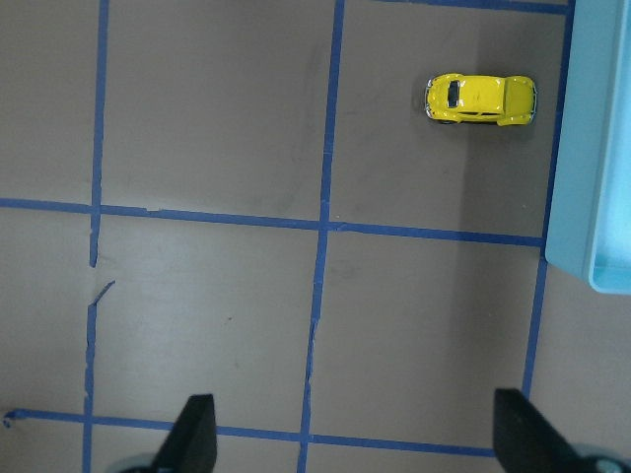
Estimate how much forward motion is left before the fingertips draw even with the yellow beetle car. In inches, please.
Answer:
12.2
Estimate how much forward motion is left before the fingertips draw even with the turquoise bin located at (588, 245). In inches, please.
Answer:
9.4
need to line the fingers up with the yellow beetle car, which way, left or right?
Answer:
right
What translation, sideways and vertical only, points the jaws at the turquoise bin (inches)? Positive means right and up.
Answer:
[+8.8, +1.1]
